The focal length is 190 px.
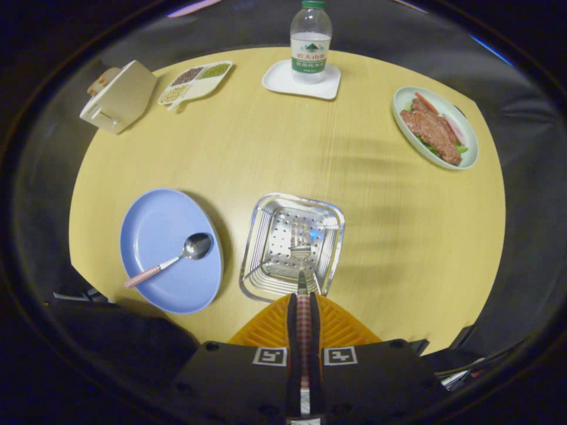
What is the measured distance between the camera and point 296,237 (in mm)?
245

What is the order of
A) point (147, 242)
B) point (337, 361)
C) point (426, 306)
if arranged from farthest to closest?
point (147, 242)
point (426, 306)
point (337, 361)

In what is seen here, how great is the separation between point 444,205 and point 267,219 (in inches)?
11.01

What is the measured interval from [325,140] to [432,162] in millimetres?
184

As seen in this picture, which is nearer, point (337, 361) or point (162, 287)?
point (337, 361)

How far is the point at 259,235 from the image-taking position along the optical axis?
0.843ft

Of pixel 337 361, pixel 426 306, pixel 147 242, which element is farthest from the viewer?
pixel 147 242

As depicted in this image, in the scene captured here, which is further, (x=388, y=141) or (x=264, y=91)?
(x=264, y=91)

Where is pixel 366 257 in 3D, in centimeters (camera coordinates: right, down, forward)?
(11.3, 7.0, 24.1)

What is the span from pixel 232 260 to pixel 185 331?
8.06 inches

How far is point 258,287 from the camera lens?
9.97 inches

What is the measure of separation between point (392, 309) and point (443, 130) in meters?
0.353

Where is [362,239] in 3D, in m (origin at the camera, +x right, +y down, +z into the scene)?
(0.106, 0.042, 0.243)

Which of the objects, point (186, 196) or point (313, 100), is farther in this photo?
point (313, 100)

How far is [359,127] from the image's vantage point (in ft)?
0.848

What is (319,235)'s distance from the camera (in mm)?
243

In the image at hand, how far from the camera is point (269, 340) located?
0.253 feet

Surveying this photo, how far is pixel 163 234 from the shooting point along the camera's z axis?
0.270 metres

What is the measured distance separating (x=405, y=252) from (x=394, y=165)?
150 millimetres

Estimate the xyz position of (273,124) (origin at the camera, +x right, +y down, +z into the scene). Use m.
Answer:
(-0.019, -0.156, 0.273)

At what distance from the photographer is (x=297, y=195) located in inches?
10.16

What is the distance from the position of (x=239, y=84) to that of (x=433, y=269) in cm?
51.3

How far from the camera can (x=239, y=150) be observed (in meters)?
0.274
